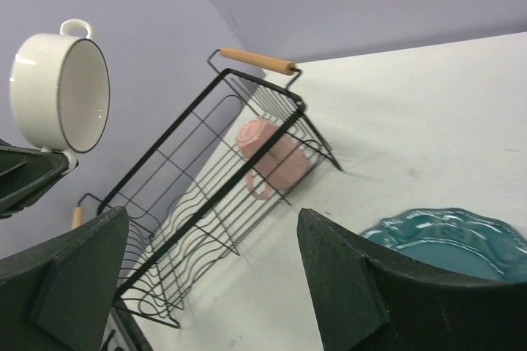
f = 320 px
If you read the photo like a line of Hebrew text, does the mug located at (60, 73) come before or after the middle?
after
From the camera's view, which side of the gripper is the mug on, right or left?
left
